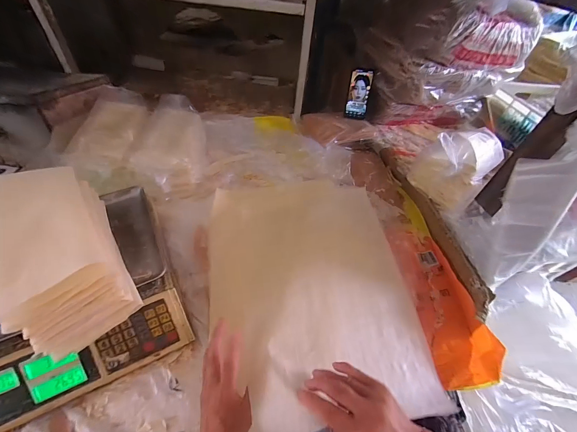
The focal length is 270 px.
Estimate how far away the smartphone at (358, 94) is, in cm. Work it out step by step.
Edge pixels: (363, 69), (353, 119)
Real span parallel to the image plane ≈ 17.1 cm
Span in pixels = √((363 - 353)² + (119 - 69)²) = 51 px
Depth = focal length · real span / span in pixels = 270 · 17.1 / 51 = 90.5 cm
